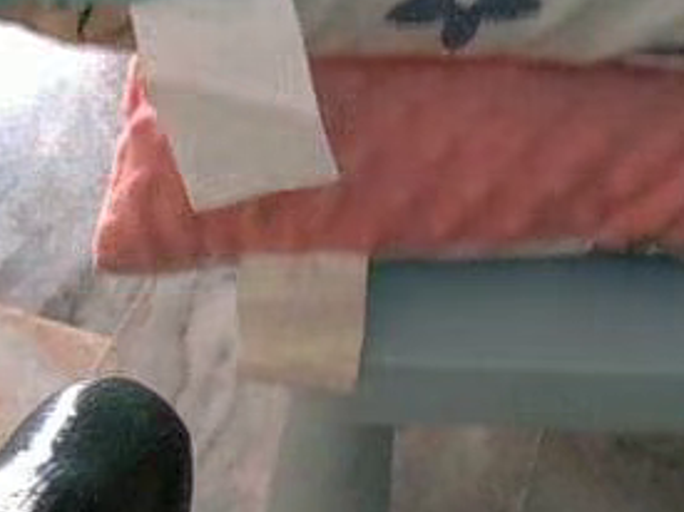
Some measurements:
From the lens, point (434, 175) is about 35.6 cm away.
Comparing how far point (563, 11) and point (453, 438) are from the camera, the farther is point (453, 438).
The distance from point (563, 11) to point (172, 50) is 12.2 cm.
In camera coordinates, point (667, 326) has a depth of 38.6 cm.
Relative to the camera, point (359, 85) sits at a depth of 35.4 cm.
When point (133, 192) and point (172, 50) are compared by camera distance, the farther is point (133, 192).
